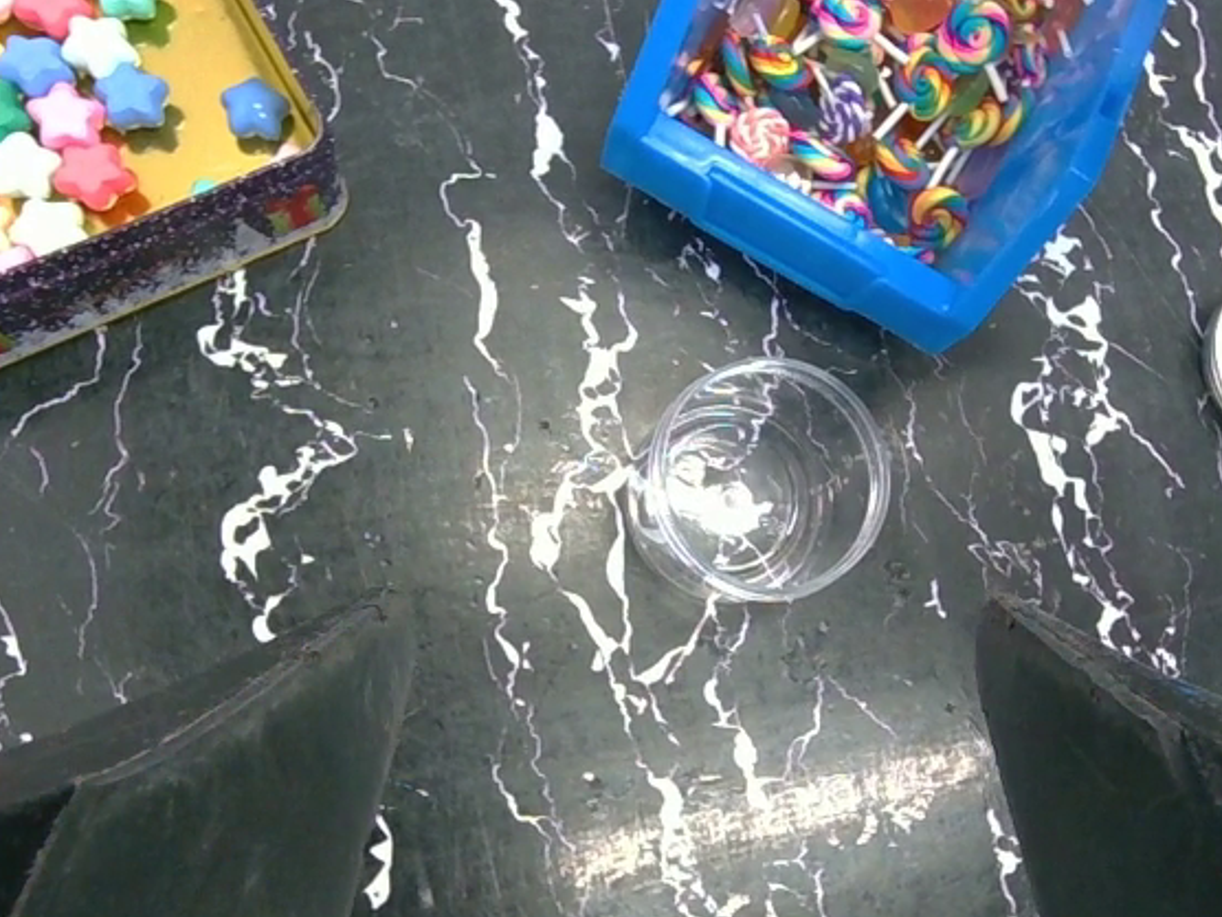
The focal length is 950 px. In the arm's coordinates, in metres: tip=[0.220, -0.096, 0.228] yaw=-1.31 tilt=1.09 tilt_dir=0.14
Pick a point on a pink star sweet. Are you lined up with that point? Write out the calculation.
Pink star sweet: at (67, 117)
Spot straight below the gripper: (562, 657)
Offset right in the picture: about -0.180 m
Offset up in the picture: about 0.182 m
Picture right, in the arm's axes = (cos(yaw), sin(yaw)) = (cos(-1.31), sin(-1.31)) = (0.258, -0.966)
Picture up, in the arm's axes = (-sin(yaw), cos(yaw)) = (0.966, 0.258)
Move = offset right * picture right + offset up * picture up = -0.180 * (0.258, -0.966) + 0.182 * (0.966, 0.258) = (0.129, 0.221) m
Target = tip + move = (0.220, -0.096) + (0.129, 0.221) = (0.349, 0.125) m
Distance to move = sqrt(0.129^2 + 0.221^2) = 0.256 m
Lined up (within 0.02 m)? 0.256 >= 0.02, so no
